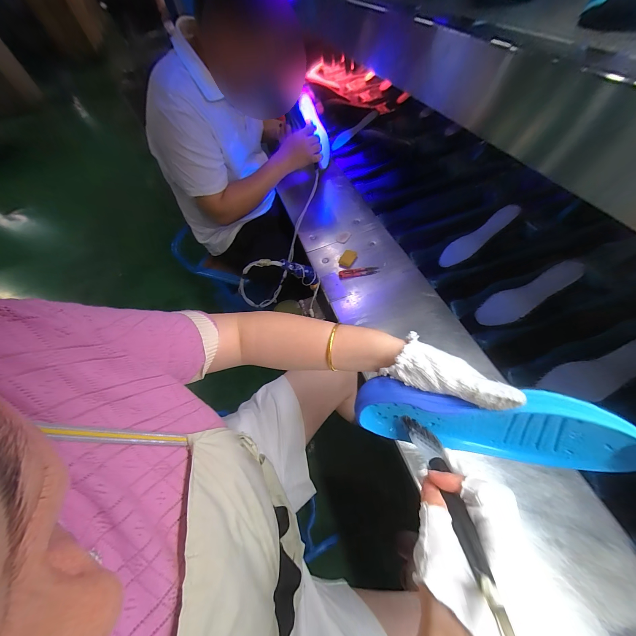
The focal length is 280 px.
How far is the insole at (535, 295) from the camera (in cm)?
59.9
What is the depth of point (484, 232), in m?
0.71
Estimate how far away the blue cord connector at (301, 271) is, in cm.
64.4
